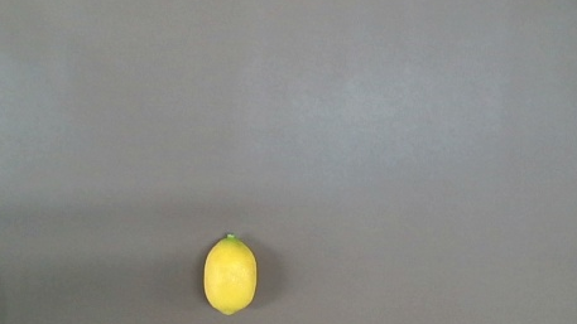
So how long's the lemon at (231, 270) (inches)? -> 3.6 in
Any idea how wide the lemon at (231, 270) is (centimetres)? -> 5.8 cm
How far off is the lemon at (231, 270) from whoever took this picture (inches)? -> 21.5 in
